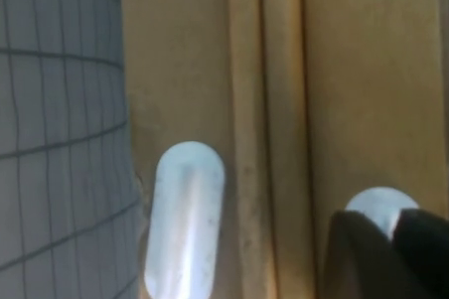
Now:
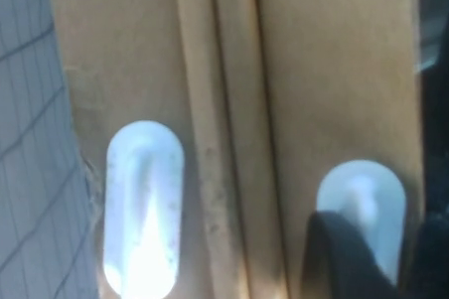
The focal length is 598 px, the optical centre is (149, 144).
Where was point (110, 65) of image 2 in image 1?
[167, 90]
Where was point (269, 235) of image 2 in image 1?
[300, 255]
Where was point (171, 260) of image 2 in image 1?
[206, 274]
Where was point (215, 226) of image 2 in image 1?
[249, 242]
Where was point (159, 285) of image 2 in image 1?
[194, 297]
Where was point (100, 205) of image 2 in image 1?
[147, 217]
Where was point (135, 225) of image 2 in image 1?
[176, 238]
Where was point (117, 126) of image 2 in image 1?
[168, 145]
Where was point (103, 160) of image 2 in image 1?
[153, 175]
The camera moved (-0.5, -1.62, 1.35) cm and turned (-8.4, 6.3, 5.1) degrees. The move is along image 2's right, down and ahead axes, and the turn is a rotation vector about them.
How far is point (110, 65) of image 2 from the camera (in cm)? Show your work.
Match in image 1: (167, 90)
Lens distortion: small
Without the rotation = (167, 90) rotated by (8.4, -6.3, -5.1) degrees = (92, 1)
Shift in y = 1 - 65 = -64 px
Pixels from centre = 1 - 144 = -143 px
Depth = (focal length · move down - pixels from centre · move ahead) / shift = (598 · (-1.62) - (-143) · 1.35) / (-64) = (-968.76 - (-193.05)) / (-64) = -775.71 / (-64) = 12.1 cm
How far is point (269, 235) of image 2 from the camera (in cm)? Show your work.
Match in image 1: (300, 255)
Lens distortion: small
Without the rotation = (300, 255) rotated by (8.4, -6.3, -5.1) degrees = (235, 154)
Shift in y = 154 - 235 = -81 px
Pixels from centre = 154 - 144 = 10 px
Depth = (focal length · move down - pixels from centre · move ahead) / shift = (598 · (-1.62) - 10 · 1.35) / (-81) = (-968.76 - 13.5) / (-81) = -982.26 / (-81) = 12.1 cm
